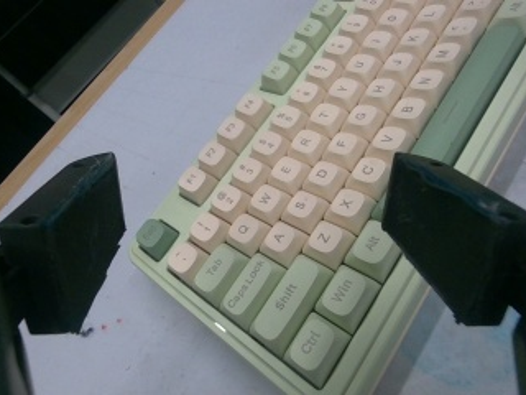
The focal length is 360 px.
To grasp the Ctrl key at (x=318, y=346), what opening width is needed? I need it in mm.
about 17 mm
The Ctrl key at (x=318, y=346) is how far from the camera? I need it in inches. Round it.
about 5 in
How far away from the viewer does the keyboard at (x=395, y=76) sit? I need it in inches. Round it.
about 7 in
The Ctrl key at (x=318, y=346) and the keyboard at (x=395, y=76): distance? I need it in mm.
about 140 mm
